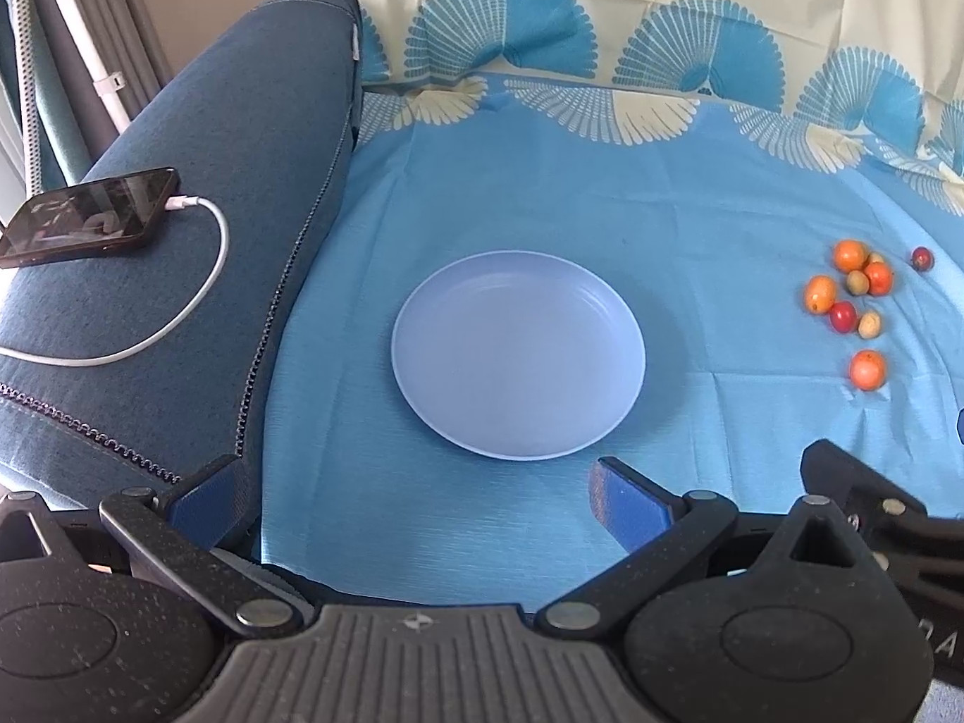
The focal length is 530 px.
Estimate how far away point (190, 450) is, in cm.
29.9
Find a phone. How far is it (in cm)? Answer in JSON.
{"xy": [110, 214], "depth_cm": 31.1}
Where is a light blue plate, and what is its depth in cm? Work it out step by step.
Location: (516, 354)
Edges: (392, 355), (645, 355)
Size in the image = 645 - 392 = 253 px
Actual size: about 19.7 cm
Distance from the camera = focal length * actual size / size in the image = 530 * 19.7 / 253 = 41.3 cm
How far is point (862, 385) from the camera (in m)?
0.345
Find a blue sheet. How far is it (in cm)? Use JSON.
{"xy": [709, 233], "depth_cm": 48.5}
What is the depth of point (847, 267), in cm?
42.6
